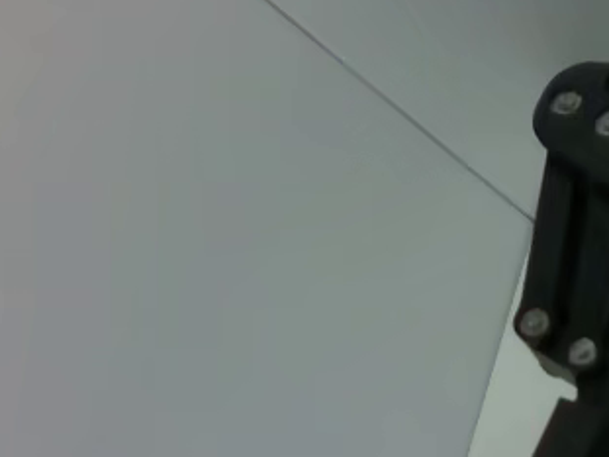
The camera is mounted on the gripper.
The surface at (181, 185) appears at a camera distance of 0.595 m.
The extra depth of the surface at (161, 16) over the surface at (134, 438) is 0.120 m.
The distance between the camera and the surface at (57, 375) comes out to 0.506 m.
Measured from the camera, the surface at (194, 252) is 0.583 m away.
